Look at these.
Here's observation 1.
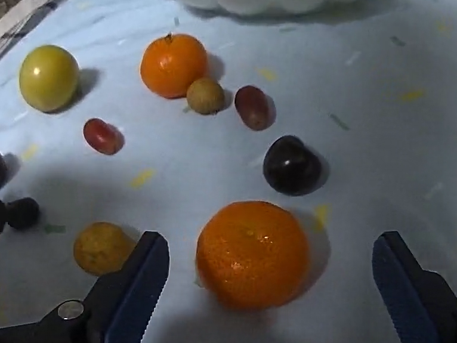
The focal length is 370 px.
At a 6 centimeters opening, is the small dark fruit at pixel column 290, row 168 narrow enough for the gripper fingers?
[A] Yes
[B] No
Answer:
[A] Yes
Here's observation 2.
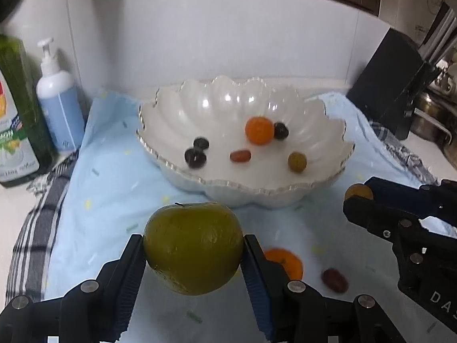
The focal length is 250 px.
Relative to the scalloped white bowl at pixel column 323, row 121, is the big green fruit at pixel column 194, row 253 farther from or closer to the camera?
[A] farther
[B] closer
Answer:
[B] closer
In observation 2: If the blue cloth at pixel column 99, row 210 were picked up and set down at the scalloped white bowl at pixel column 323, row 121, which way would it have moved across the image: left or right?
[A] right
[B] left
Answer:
[A] right
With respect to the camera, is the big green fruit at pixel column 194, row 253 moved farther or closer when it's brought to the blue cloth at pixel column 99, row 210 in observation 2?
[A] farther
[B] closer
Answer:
[A] farther
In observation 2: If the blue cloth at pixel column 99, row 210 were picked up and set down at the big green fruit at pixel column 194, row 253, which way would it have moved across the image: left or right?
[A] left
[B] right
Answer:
[B] right
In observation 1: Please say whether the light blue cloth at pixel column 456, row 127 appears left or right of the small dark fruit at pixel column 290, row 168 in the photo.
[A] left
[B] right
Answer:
[B] right
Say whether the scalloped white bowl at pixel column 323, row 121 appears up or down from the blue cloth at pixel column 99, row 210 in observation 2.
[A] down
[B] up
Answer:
[B] up
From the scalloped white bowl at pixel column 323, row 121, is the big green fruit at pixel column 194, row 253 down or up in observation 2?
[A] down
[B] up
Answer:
[A] down
